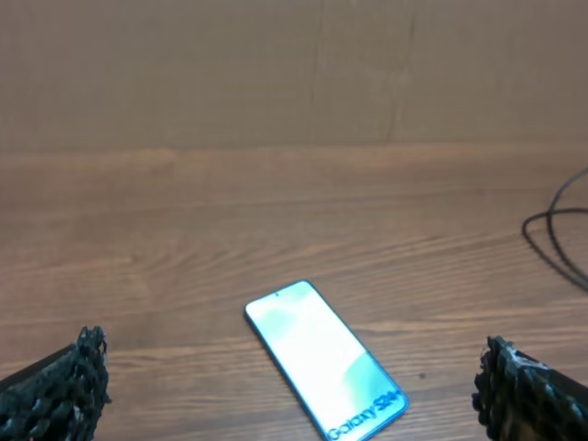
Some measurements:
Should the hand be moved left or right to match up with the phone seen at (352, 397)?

Right.

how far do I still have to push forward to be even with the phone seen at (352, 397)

154 mm.

